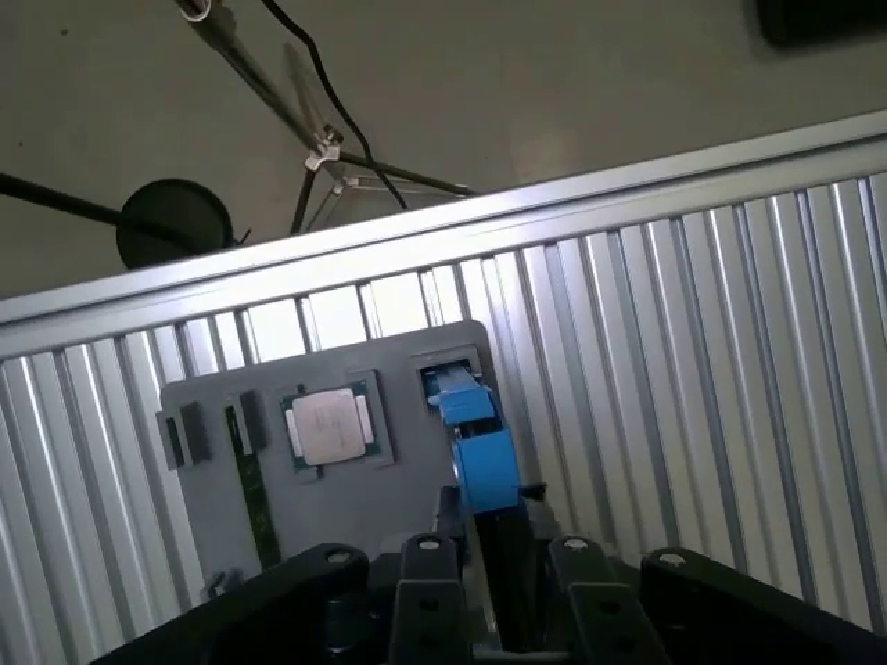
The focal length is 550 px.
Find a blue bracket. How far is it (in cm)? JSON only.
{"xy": [485, 457], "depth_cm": 18.5}
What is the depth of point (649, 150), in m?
1.141
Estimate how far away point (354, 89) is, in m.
1.136
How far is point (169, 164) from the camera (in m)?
1.137
